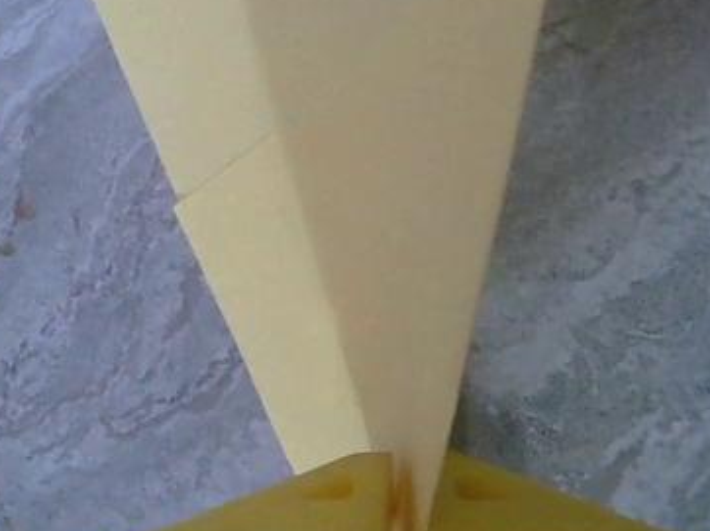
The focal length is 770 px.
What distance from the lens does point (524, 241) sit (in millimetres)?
98

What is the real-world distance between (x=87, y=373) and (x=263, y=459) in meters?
0.034

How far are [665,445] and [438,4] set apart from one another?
0.204 ft

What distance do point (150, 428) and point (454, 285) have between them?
5.5 cm

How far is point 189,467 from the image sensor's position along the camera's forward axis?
4.74 inches

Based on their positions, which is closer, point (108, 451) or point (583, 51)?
point (583, 51)

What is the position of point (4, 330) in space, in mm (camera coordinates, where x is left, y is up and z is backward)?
(59, -11, -133)

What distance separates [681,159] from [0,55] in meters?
0.108

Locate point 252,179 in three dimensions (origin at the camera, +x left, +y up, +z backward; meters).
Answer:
(0.015, 0.013, -0.111)

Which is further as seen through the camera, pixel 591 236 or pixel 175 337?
pixel 175 337

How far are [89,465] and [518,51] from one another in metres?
0.093

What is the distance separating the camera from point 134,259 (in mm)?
121

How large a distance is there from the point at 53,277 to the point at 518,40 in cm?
8.3

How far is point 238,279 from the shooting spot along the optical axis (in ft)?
0.374

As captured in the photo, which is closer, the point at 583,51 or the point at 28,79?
the point at 583,51

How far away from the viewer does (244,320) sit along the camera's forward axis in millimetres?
114

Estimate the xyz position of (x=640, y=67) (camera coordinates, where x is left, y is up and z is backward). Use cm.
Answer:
(-3.5, 2.4, -9.1)

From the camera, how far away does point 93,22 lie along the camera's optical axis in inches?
4.77

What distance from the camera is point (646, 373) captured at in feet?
0.308

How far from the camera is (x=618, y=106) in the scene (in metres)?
0.092

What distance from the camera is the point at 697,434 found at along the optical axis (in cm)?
9.2
